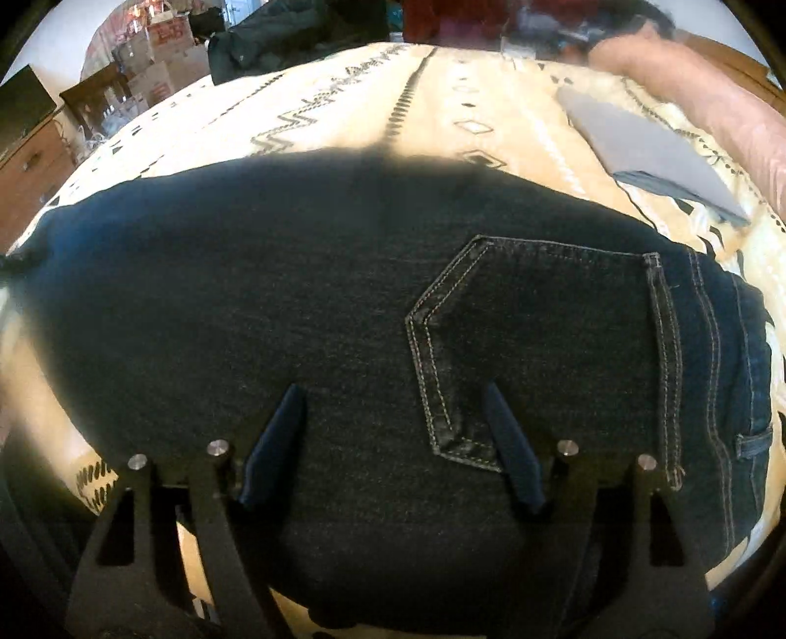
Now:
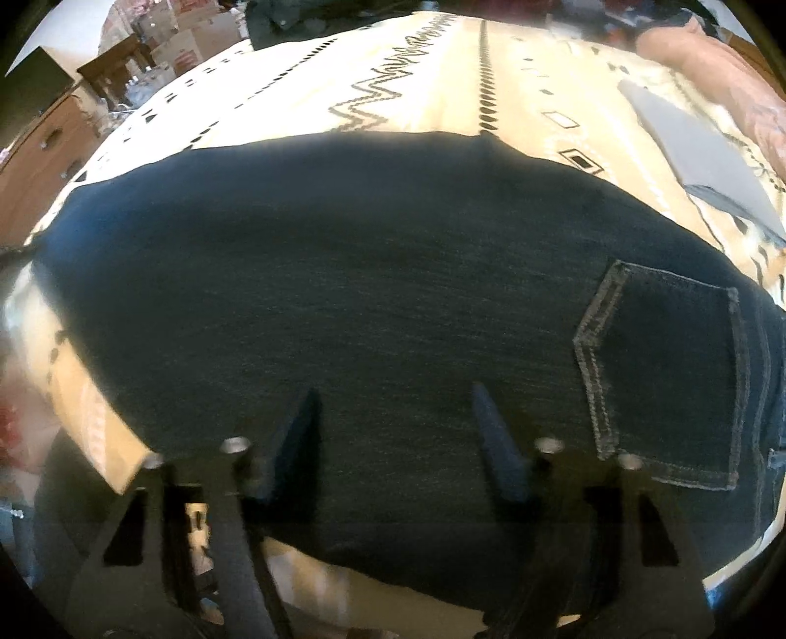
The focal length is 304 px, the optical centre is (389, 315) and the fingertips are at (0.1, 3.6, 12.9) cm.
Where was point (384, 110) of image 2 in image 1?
[296, 136]
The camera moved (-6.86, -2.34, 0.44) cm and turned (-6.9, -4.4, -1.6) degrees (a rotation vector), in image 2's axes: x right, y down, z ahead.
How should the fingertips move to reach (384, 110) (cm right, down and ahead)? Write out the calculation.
Match in image 1: (296, 136)
Lens distortion: too large to triangulate
Depth ≈ 25.1 cm
Right of the camera ≈ -0.4 cm
Down from the camera ≈ -20.4 cm
From the fingertips = (right, down, depth) - fingertips = (-0.4, -20.4, 25.1) - (0.1, 3.6, 12.9) = (-0.5, -24.0, 12.2) cm
If I closed now, would that point be between the fingertips? no
